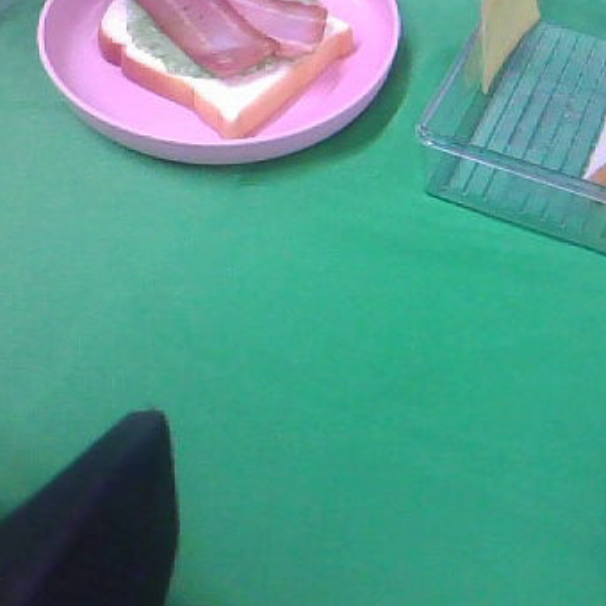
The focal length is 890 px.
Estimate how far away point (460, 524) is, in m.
0.361
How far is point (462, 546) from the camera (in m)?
0.355
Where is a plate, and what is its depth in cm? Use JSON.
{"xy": [127, 113], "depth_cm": 49.8}
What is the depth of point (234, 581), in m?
0.344
